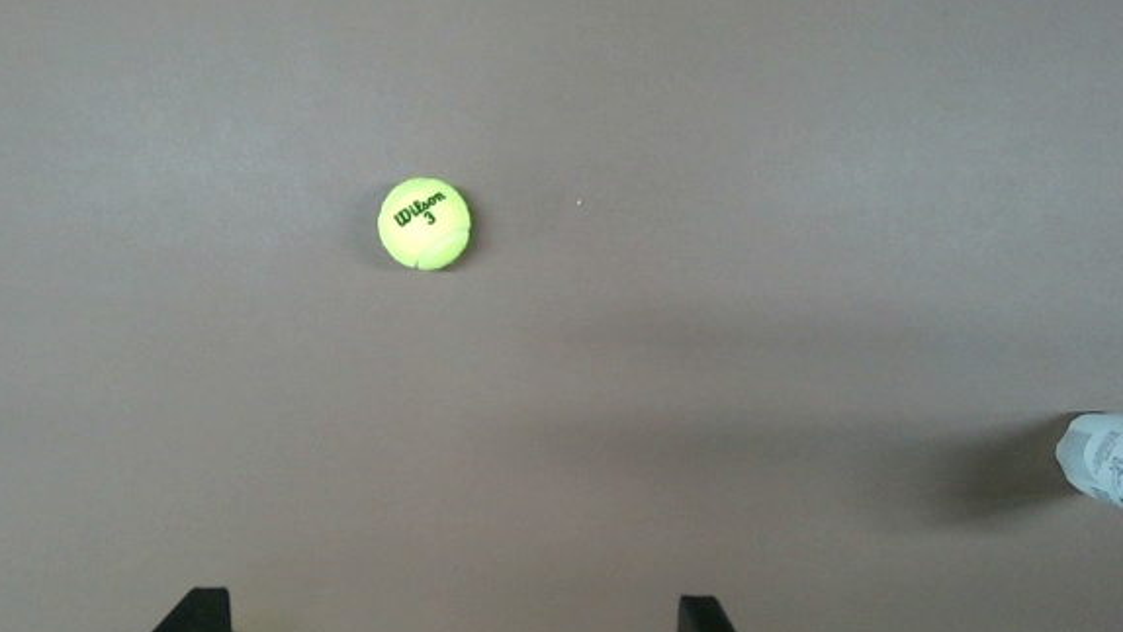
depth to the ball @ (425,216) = 54.9 centimeters.
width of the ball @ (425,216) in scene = 6.8 centimeters.
